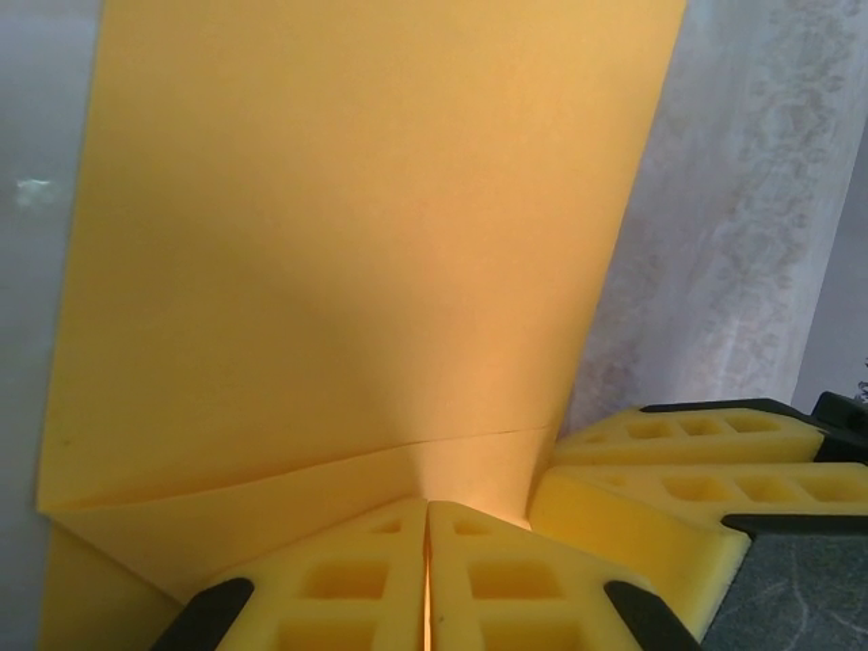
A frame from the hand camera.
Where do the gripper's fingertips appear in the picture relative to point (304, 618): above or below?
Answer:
above
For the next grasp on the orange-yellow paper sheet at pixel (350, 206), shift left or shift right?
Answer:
left
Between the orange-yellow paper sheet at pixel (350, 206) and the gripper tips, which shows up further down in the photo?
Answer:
the gripper tips
